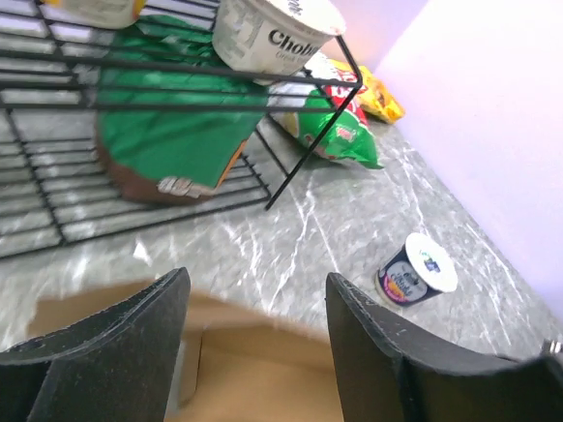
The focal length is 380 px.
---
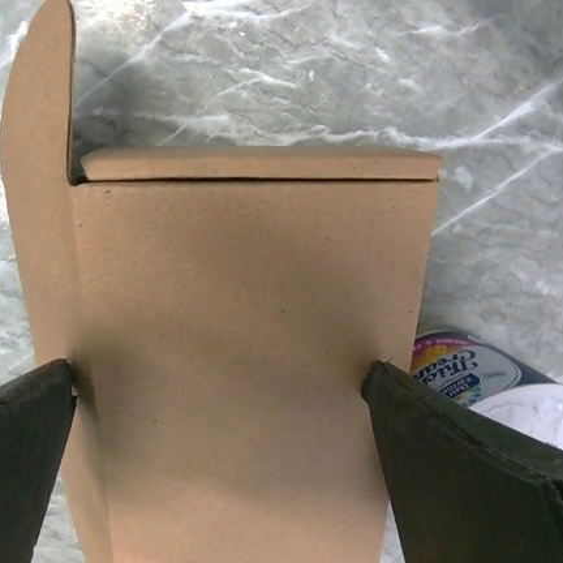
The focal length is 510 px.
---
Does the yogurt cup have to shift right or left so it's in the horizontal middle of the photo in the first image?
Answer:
Left.
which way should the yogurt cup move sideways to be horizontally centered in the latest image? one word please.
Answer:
Left.
